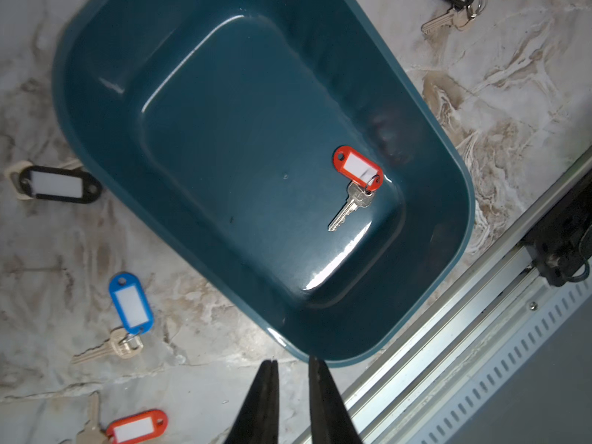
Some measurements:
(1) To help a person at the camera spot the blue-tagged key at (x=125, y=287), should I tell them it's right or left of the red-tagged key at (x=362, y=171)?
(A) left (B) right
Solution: A
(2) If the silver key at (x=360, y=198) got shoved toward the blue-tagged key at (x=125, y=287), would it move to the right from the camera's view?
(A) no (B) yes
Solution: A
